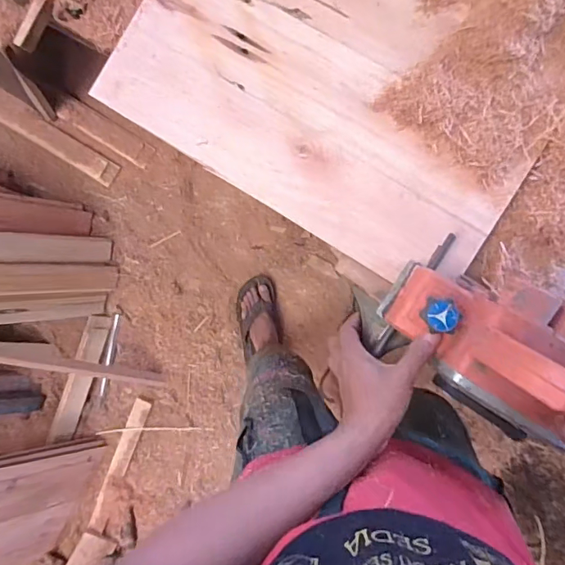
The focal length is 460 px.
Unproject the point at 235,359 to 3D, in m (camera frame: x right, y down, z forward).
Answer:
(-0.154, 0.237, 1.519)

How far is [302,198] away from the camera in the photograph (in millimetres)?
555

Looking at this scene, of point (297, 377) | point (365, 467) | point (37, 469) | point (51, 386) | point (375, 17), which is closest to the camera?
point (365, 467)

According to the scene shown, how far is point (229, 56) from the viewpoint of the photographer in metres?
0.559

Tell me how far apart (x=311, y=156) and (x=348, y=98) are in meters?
0.084

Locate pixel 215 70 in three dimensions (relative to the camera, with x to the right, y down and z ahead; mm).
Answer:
(-86, -272, 562)

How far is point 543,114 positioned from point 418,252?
20.7 centimetres

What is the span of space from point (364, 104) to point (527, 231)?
24.4 centimetres

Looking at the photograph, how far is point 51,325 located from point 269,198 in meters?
1.284

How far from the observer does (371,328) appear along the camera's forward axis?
1.832ft

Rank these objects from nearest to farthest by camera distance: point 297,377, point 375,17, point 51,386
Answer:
1. point 375,17
2. point 297,377
3. point 51,386

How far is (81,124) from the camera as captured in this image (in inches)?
59.76

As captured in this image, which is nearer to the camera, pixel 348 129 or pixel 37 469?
pixel 348 129

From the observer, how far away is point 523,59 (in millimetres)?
507

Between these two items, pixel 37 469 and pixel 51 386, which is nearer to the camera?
pixel 37 469

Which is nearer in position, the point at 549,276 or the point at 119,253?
the point at 549,276

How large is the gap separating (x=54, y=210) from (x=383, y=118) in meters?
1.269

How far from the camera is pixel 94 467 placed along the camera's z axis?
155.8 centimetres

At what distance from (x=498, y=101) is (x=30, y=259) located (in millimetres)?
1256

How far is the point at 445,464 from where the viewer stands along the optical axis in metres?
0.582

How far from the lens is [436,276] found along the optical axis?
1.646ft

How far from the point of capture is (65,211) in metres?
1.500

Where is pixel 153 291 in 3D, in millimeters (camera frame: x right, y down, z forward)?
(-423, 23, 1511)
